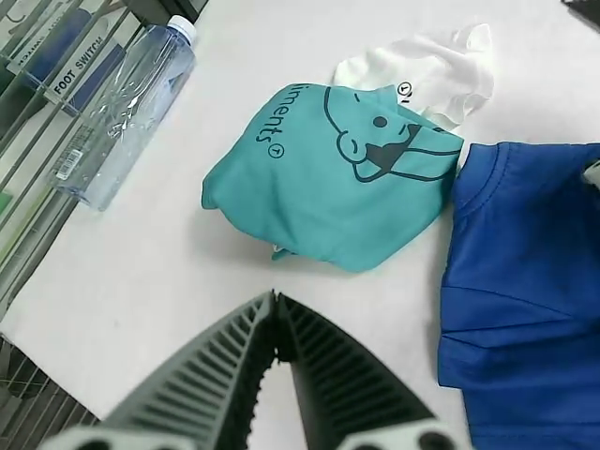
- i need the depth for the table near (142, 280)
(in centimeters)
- 39.7 centimeters
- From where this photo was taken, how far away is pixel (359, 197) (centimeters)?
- 30.7 centimeters
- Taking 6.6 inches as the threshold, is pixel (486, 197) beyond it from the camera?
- yes
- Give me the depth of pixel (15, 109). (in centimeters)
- 53.7 centimeters
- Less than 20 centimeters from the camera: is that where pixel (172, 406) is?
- yes
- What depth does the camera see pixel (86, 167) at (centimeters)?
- 42.9 centimeters
